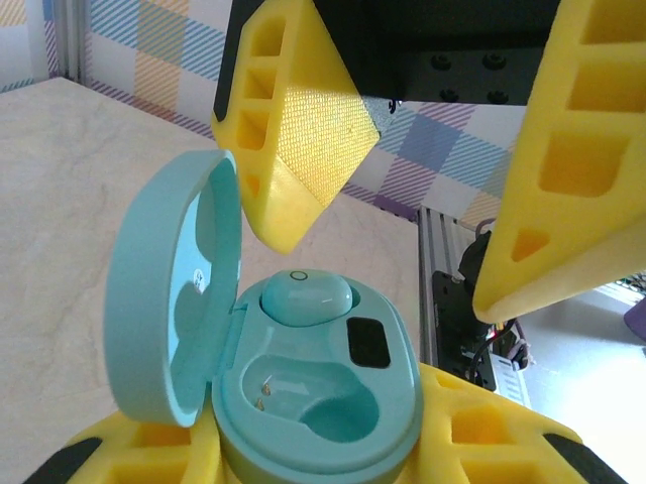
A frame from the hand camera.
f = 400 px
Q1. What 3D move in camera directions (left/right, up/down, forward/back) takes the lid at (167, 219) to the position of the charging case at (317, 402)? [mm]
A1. Right 22 millimetres / down 33 millimetres / forward 16 millimetres.

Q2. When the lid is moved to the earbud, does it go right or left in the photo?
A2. Right.

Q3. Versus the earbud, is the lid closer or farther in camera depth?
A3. Closer.

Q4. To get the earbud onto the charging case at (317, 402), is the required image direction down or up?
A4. Down.

